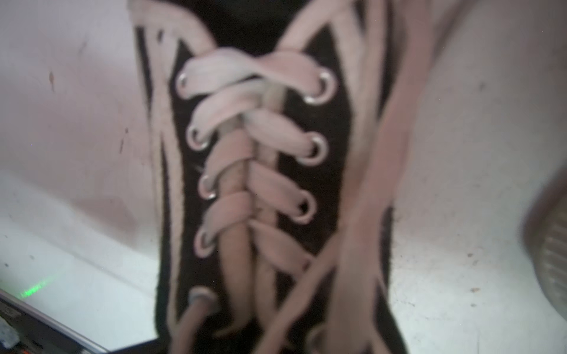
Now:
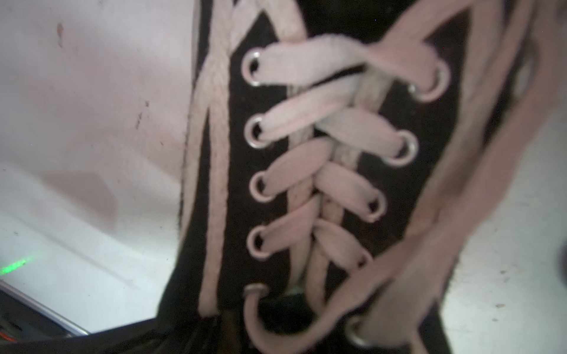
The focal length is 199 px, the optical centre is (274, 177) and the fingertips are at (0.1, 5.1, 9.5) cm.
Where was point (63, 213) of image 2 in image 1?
[92, 233]
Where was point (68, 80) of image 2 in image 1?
[64, 117]
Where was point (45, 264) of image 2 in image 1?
[69, 283]
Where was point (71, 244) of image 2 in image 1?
[98, 262]
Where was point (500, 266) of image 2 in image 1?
[466, 249]
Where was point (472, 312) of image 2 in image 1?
[449, 298]
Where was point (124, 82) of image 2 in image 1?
[106, 115]
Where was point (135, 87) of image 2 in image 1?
[116, 118]
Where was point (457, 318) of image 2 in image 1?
[436, 306]
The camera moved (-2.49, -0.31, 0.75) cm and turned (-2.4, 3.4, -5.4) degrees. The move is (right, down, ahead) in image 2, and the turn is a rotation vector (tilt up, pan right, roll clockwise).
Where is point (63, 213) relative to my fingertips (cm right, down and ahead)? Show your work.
In image 1: (92, 233)
Lens distortion: small
With the camera's turn undone = (92, 233) rotated by (2.4, -3.4, 5.4) degrees = (67, 208)
Parallax in y = 208 − 213 = -5 px, too small to triangulate
Estimated depth ≈ 14.3 cm
Right of the camera = (x − centre x) × depth ÷ focal length = (63 − 274) × 14.3 ÷ 199 = -15.2 cm
Down from the camera = (y − centre y) × depth ÷ focal length = (213 − 177) × 14.3 ÷ 199 = 2.6 cm
From the fingertips = (right, down, depth) − fingertips = (-15.2, 2.6, 14.3) − (0.1, 5.1, 9.5) = (-15.3, -2.5, 4.8) cm
Between the fingers? no
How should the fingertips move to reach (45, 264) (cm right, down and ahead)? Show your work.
In image 1: (69, 283)
Lens distortion: small
With the camera's turn undone = (69, 283) rotated by (2.4, -3.4, 5.4) degrees = (38, 258)
Parallax in x = 38 − 45 = -7 px, too small to triangulate
Estimated depth ≈ 16.9 cm
Right of the camera ≈ -19.6 cm
Down from the camera ≈ 7.0 cm
From the fingertips = (right, down, depth) − fingertips = (-19.6, 7.0, 16.9) − (0.1, 5.1, 9.5) = (-19.7, 1.9, 7.4) cm
Between the fingers? no
